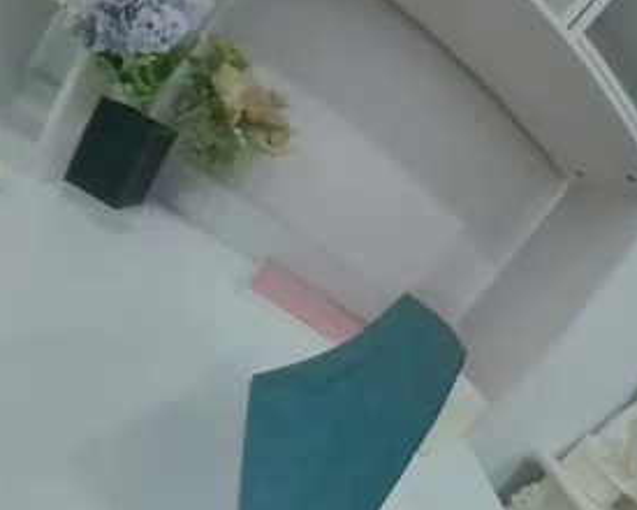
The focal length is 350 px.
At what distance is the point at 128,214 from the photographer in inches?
18.26

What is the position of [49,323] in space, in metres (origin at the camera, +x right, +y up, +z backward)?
(-0.180, -0.034, -0.206)

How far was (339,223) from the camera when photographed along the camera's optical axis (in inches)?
25.46

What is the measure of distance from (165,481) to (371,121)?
61.0 centimetres

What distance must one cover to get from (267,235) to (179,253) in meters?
0.208

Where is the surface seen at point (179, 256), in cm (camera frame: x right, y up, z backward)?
(-17.4, 0.4, -44.1)

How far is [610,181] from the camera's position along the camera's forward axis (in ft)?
1.701

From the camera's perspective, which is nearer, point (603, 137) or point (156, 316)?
point (156, 316)

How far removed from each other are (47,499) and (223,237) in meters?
0.535

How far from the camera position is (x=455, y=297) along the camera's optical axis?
2.242 feet

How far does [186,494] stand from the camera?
15.0cm

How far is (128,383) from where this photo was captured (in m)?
0.202

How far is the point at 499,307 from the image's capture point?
60.9 centimetres

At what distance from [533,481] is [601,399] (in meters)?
0.329

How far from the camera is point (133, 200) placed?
0.490 metres

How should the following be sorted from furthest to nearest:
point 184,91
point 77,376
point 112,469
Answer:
point 184,91, point 77,376, point 112,469

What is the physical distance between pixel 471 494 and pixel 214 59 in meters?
0.691

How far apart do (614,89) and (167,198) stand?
68.3 cm

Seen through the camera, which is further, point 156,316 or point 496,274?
point 496,274

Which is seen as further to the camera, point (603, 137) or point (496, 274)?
point (496, 274)

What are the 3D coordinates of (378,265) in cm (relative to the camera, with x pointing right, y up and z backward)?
(11.2, -1.7, -66.2)

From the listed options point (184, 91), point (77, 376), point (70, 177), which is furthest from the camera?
point (184, 91)

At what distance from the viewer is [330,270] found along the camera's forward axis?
0.656m
